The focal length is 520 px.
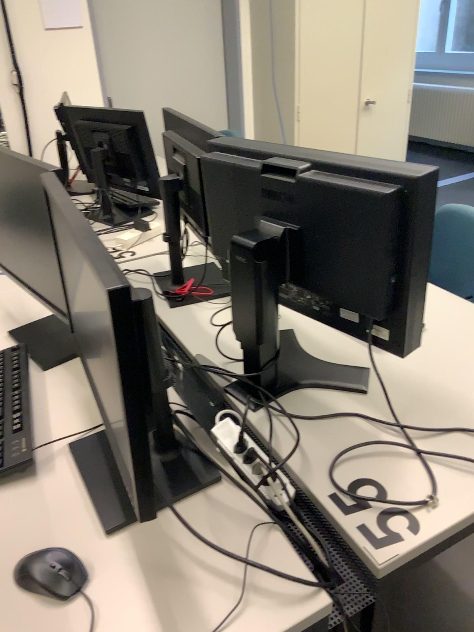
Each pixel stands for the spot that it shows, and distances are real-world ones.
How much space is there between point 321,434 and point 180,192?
82 cm

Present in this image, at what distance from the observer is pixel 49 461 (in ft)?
3.43

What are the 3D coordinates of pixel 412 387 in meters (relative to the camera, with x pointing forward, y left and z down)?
(1.19, -0.40, 0.18)

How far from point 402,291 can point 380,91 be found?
304 centimetres

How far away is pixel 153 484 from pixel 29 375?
0.62 m

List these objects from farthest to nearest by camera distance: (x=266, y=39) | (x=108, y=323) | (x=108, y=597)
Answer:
1. (x=266, y=39)
2. (x=108, y=597)
3. (x=108, y=323)

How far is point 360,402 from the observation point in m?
1.15

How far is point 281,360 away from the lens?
1242 millimetres

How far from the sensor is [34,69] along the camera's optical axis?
2934 millimetres

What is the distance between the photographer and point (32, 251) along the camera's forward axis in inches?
53.7

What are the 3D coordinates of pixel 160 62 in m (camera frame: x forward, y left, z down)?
(3.43, 0.49, -1.62)

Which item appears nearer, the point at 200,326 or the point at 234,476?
the point at 234,476

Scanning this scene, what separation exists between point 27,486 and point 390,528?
660 mm

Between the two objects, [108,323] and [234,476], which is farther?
[234,476]

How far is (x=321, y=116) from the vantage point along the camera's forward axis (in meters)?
3.40

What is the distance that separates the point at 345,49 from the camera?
3.29 metres

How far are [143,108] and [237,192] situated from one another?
265cm

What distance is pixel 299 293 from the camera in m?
1.12

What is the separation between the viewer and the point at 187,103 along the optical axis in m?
3.66

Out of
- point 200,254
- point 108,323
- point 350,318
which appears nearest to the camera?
point 108,323

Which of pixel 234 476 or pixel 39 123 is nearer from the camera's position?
pixel 234 476

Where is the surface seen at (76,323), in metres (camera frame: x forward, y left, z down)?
(1.00, 0.30, 0.03)

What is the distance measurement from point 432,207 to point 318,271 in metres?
0.24
